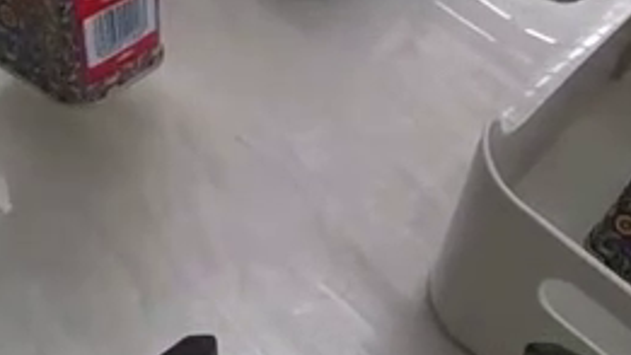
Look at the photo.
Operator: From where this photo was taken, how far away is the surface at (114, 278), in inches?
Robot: approx. 10.2 in
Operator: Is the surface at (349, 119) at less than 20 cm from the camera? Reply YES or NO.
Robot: NO
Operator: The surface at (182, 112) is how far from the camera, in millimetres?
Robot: approx. 307 mm
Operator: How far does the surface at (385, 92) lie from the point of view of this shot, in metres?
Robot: approx. 0.333 m
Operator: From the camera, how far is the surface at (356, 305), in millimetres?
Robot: approx. 270 mm
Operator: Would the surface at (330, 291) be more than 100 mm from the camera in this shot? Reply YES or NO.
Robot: YES
